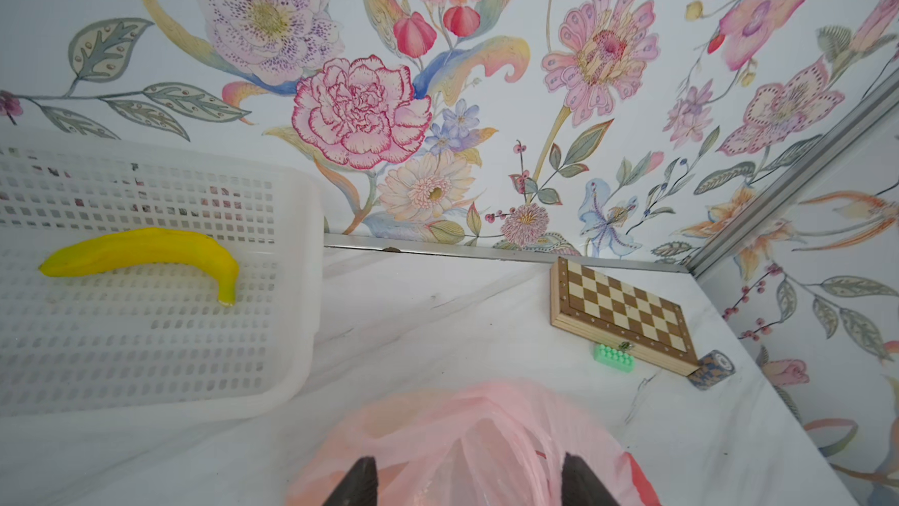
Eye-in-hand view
Q: In a 1x2 grid whose cells are indexed by decreasing x, which cell contains the banana, column 1 or column 0?
A: column 1
Q: Would taping a card over the left half of the image leave the banana mostly uncovered?
A: no
